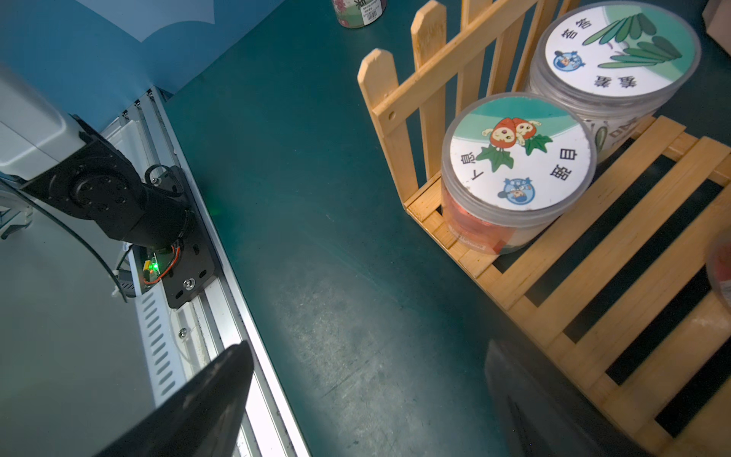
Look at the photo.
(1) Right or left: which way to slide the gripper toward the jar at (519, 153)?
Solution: right
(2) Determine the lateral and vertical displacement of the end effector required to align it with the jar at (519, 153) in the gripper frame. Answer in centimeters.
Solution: right by 9.2cm; up by 4.9cm
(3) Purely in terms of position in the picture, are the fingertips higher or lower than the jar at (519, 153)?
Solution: lower
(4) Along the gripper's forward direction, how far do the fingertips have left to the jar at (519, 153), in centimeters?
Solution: 9.4cm
